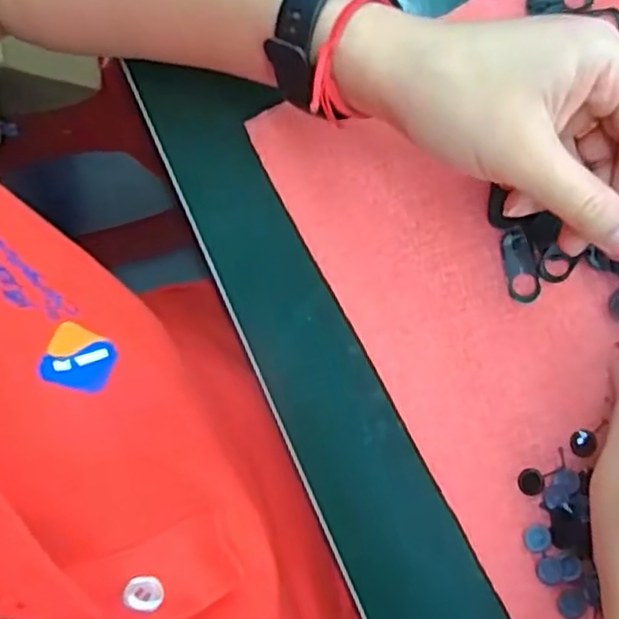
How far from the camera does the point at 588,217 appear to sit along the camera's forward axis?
9.21 inches

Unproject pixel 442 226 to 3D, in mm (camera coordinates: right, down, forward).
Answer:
(60, -37, 311)

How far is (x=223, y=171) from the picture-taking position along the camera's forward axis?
0.35 metres

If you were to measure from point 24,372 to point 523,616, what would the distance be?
20.3cm

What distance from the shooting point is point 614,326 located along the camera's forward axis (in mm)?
290

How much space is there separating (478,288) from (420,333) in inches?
1.25

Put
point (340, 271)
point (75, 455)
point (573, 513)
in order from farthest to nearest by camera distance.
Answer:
point (340, 271), point (573, 513), point (75, 455)

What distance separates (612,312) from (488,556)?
11.3cm

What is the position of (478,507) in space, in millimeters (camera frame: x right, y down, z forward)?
(70, 81, 293)

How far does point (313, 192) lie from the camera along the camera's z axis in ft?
1.06

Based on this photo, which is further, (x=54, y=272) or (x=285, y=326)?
(x=285, y=326)

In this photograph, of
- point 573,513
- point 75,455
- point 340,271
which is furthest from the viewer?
point 340,271

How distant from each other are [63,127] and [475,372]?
56.9 cm

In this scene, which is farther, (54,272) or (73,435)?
(54,272)

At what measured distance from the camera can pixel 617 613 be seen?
217mm

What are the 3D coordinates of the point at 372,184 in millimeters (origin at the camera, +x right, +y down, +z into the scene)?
(30, -57, 320)

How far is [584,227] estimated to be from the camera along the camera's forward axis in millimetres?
239

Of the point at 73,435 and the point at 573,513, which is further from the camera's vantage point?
the point at 573,513

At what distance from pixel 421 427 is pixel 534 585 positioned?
77 mm

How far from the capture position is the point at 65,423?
255mm

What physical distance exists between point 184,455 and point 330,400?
0.07 m

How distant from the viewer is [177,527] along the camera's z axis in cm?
26.5

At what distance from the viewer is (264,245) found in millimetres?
340
